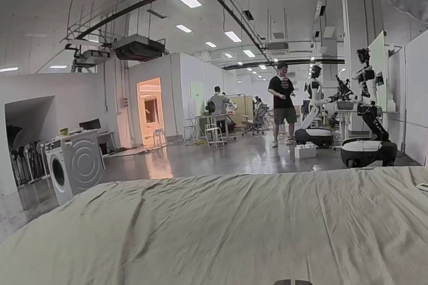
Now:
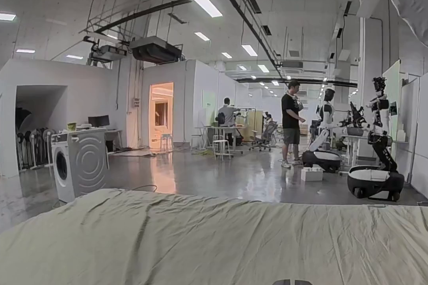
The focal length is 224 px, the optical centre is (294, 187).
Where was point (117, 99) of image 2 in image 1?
[106, 101]
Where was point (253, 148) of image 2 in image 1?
[246, 133]
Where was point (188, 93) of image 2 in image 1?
[176, 87]
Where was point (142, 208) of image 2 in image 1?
[137, 193]
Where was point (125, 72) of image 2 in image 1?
[110, 73]
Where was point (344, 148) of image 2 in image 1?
[337, 125]
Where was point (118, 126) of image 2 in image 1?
[110, 128]
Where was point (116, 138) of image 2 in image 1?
[109, 140]
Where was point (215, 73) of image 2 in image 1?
[201, 63]
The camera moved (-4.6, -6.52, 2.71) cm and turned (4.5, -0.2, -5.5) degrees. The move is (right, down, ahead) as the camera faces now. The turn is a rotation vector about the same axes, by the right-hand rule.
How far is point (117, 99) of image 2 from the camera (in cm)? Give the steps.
Match in image 1: (106, 101)
Lens distortion: too large to triangulate
Depth: about 541.3 cm
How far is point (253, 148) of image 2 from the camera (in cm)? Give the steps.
Match in image 1: (246, 133)
Lens distortion: small
Without the rotation = (246, 133) rotated by (-4.5, 0.2, 5.5) degrees = (252, 147)
Disparity in x = 252 - 253 = -1 px, too small to triangulate
Depth: about 653.8 cm
